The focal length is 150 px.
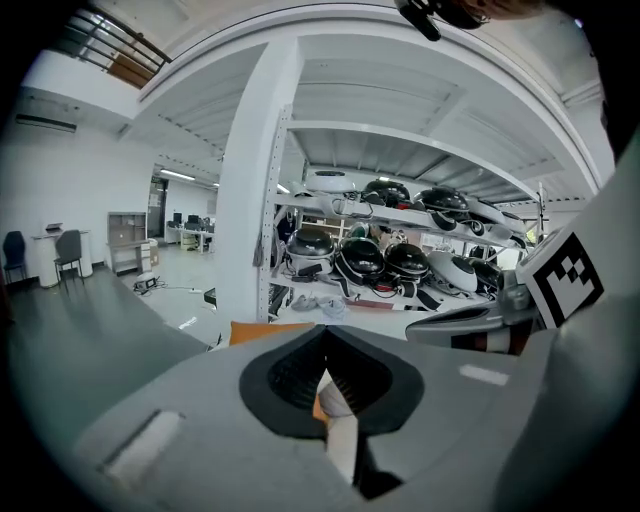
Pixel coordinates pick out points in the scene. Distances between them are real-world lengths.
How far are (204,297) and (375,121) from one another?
2809 mm

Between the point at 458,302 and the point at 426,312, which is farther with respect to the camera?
the point at 426,312

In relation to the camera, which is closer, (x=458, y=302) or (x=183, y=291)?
(x=458, y=302)

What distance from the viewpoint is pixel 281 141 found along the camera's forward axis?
666 mm

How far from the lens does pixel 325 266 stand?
80.8 cm

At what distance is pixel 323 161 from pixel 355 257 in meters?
0.866

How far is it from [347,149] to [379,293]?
0.911 meters

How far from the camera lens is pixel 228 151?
0.601m

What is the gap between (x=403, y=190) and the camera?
78.5 cm

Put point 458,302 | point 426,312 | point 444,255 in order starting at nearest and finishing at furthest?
point 458,302, point 444,255, point 426,312

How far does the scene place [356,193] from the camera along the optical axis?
2.615 feet

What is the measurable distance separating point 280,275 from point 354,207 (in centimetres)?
50.0

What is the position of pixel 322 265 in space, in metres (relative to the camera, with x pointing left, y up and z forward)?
(0.001, -0.061, 0.792)

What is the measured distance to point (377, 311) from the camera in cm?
128.9

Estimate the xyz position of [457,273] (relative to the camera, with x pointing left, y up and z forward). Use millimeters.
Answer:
(-793, -115, 712)

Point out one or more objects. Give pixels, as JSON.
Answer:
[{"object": "pillow", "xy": [262, 332]}]

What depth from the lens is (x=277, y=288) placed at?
4.809 ft

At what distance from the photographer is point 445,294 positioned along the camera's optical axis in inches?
29.49
